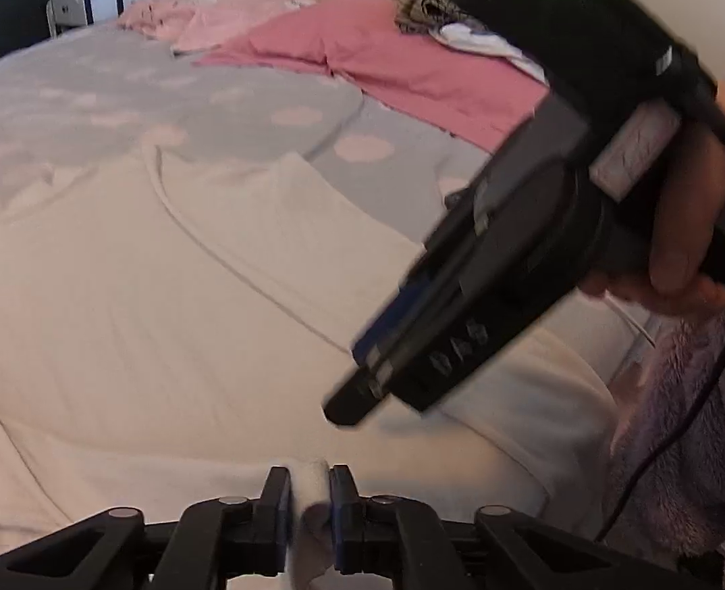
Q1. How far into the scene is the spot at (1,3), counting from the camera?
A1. Approximately 64 in.

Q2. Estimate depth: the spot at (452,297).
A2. Approximately 7 in.

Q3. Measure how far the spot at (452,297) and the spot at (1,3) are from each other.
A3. Approximately 105 in.

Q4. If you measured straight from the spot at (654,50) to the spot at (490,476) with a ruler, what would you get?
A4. Approximately 10 in.

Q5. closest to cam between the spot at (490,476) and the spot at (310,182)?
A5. The spot at (490,476).

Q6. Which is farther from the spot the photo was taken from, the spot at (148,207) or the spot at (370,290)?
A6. The spot at (148,207).

